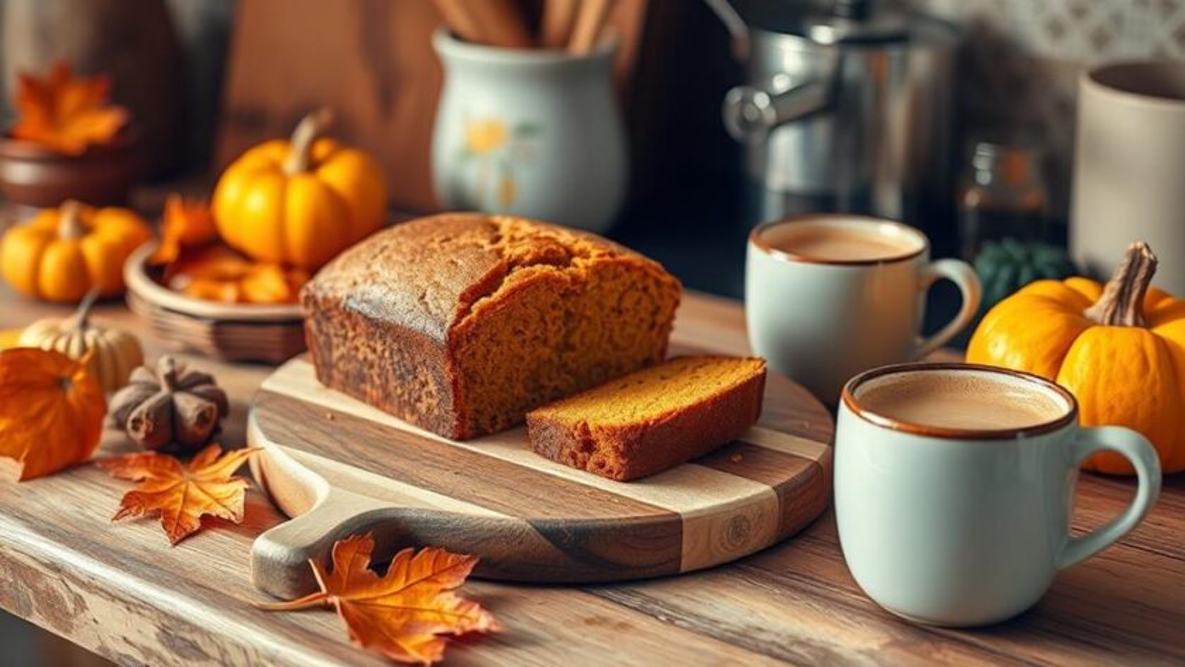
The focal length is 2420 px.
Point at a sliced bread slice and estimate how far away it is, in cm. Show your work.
Position in the image: (651, 416)
Opposite edges: (532, 444), (763, 388)
Size in the image = √((763 − 532)² + (444 − 388)²) = 238 px
True size ≈ 10.3 cm
Distance from the camera = focal length × true size / size in the image = 2420 × 10.3 / 238 = 104.7 cm
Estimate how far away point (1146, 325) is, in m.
1.077
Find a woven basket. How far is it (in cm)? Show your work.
Position in the image: (213, 320)
Opposite edges: (127, 291), (304, 350)
Size in the image = √((304 − 127)² + (350 − 291)²) = 187 px
True size ≈ 9.3 cm
Distance from the camera = focal length × true size / size in the image = 2420 × 9.3 / 187 = 120.4 cm
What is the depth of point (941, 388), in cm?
97.3
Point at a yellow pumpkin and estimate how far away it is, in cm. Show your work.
Position in the image: (299, 198)
Opposite edges: (215, 216), (383, 179)
Size in the image = √((383 − 215)² + (216 − 179)²) = 172 px
True size ≈ 9.0 cm
Distance from the camera = focal length × true size / size in the image = 2420 × 9.0 / 172 = 126.6 cm
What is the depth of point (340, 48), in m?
1.469
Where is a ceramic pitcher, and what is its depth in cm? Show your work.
Position in the image: (529, 134)
Opposite edges: (445, 86), (625, 186)
Size in the image = √((625 − 445)² + (186 − 86)²) = 206 px
True size ≈ 11.4 cm
Distance from the camera = focal length × true size / size in the image = 2420 × 11.4 / 206 = 133.9 cm
